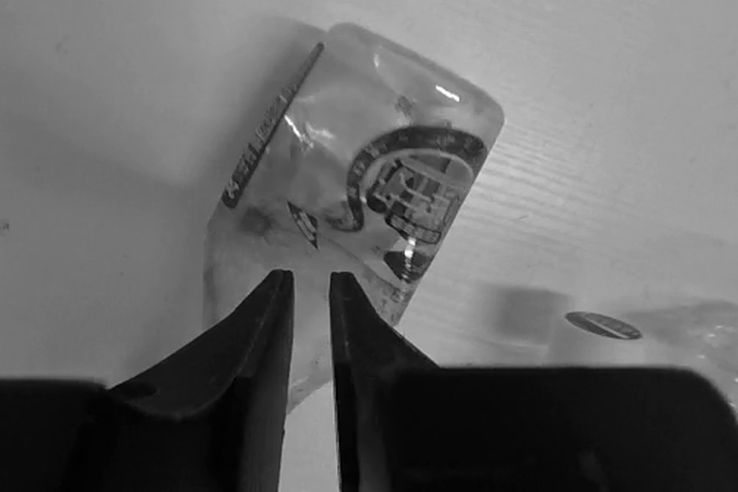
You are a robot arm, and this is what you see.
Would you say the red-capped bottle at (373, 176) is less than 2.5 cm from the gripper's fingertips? No
